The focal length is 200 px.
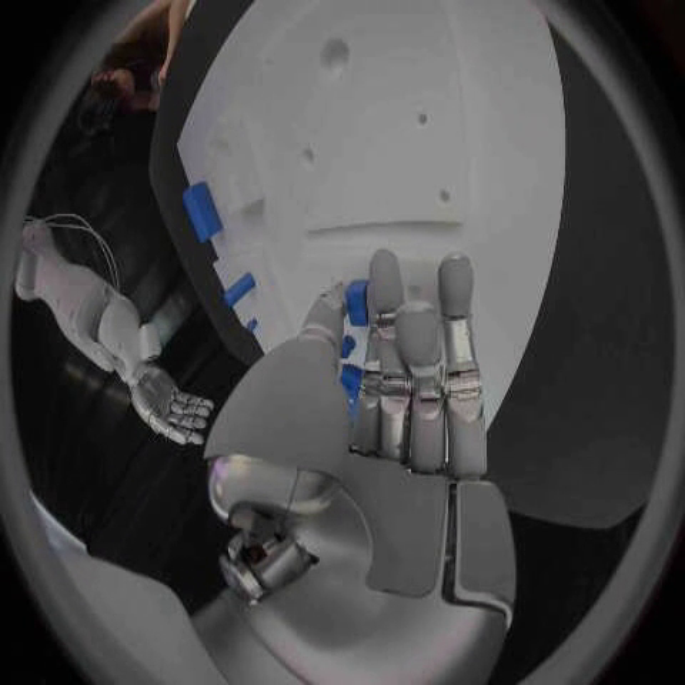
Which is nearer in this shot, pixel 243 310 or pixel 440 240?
pixel 440 240

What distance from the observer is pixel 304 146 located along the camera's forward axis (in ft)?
0.328

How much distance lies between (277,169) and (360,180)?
0.075 meters

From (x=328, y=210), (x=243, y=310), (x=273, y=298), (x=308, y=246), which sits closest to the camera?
(x=328, y=210)

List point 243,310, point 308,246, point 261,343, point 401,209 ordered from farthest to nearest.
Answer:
1. point 261,343
2. point 243,310
3. point 308,246
4. point 401,209

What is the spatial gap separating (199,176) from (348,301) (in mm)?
261

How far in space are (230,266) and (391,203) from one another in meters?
0.231

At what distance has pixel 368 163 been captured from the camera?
88 millimetres

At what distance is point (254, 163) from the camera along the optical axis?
0.130m

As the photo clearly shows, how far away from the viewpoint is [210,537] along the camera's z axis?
1.781ft

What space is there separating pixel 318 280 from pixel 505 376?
0.163 metres

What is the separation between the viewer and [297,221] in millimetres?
146

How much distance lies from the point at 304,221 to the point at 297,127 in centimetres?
5.5

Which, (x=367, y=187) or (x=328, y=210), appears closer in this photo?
(x=367, y=187)

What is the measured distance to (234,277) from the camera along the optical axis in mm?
245

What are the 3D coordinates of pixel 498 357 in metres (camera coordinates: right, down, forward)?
(0.108, 0.007, 0.112)

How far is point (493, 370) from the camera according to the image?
0.395 feet

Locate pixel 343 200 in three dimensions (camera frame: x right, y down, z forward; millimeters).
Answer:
(-1, -71, 109)

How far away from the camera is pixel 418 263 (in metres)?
0.104

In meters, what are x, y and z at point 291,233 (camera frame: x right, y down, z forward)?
(-0.046, -0.078, 0.156)

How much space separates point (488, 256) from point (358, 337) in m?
0.123

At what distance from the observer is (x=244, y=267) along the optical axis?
213 millimetres

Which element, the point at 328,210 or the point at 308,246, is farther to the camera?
the point at 308,246
